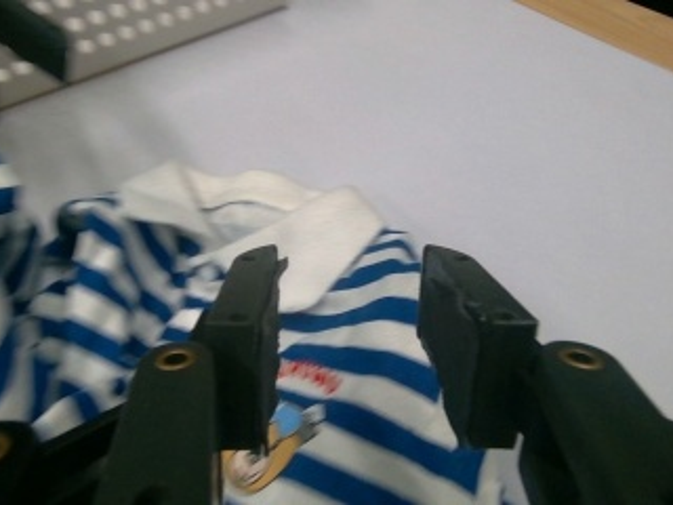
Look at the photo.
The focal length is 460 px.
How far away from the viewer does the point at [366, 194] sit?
approximately 24.3 centimeters

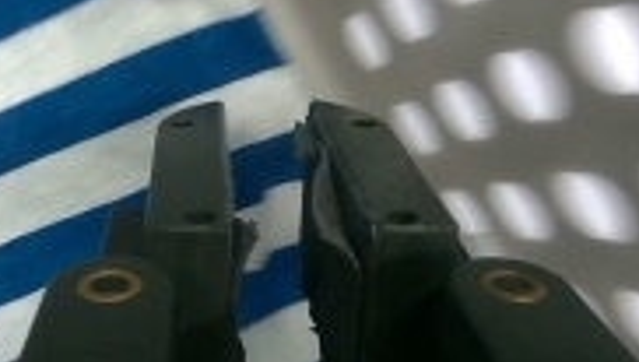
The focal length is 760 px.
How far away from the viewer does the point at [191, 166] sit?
approximately 9.4 centimeters

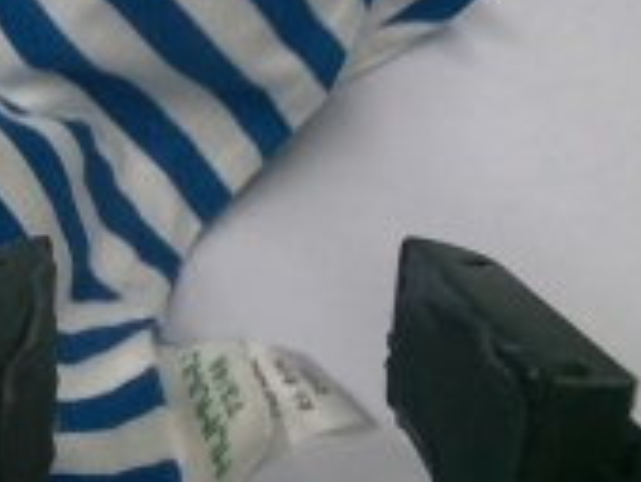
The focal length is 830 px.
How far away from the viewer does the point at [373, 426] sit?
approximately 14.8 centimeters

